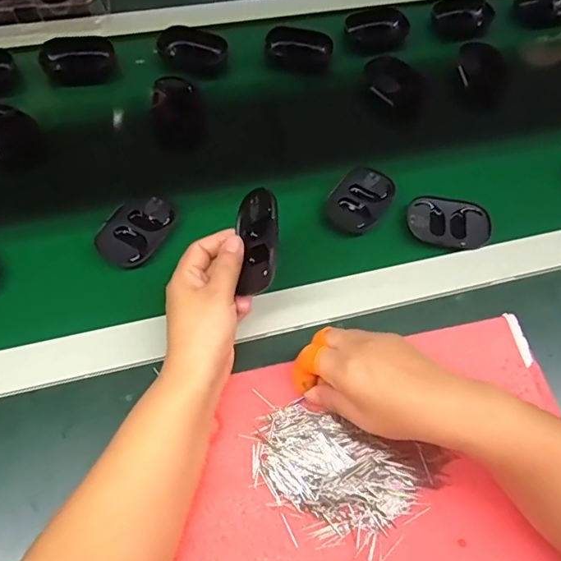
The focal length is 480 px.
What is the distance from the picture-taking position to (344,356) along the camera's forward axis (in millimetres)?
364

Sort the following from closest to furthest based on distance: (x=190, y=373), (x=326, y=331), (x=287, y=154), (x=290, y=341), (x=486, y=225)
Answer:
(x=190, y=373)
(x=326, y=331)
(x=290, y=341)
(x=486, y=225)
(x=287, y=154)

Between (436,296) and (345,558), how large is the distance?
259 mm

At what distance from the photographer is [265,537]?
0.363m

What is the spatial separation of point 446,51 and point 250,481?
22.56 inches

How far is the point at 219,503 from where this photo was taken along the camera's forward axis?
371mm

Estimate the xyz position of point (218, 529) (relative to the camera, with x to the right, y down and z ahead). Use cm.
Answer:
(-4.7, 18.8, 36.2)

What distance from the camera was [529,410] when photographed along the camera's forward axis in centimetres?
34.3

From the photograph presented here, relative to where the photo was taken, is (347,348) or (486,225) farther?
(486,225)

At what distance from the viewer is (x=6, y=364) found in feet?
1.409

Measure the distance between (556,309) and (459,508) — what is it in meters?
0.220

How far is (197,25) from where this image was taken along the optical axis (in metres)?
0.630

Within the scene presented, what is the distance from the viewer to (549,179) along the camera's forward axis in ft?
1.905

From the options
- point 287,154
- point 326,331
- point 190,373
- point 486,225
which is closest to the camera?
point 190,373

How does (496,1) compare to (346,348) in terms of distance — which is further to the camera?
(496,1)

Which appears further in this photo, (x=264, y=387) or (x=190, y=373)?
(x=264, y=387)

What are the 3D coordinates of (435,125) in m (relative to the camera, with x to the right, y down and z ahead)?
(0.199, -0.198, 0.625)

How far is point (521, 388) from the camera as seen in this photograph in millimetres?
434

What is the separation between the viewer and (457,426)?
33.1cm

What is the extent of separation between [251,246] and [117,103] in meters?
0.345

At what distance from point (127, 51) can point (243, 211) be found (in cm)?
33.8

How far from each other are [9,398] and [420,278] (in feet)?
1.289

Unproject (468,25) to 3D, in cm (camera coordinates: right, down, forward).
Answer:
(26.7, -36.1, 69.6)
